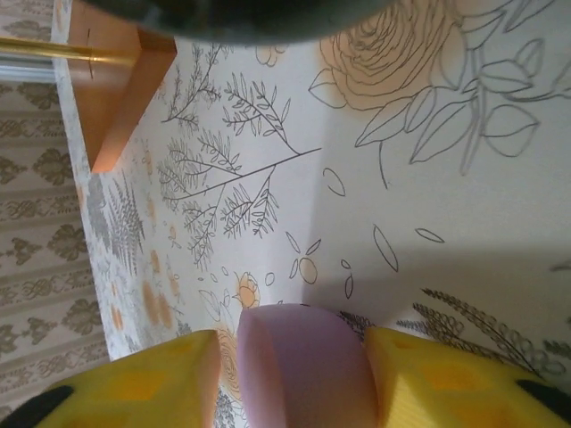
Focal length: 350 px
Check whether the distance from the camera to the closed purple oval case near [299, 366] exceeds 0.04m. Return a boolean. True
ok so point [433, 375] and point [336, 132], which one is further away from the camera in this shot Point [336, 132] is further.
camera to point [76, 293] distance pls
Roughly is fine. Around 0.64m.
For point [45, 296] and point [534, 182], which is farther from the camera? Farther: point [45, 296]
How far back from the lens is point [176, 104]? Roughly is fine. I'd say 0.19m.
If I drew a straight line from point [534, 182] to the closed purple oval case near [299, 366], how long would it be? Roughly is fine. ~0.07m
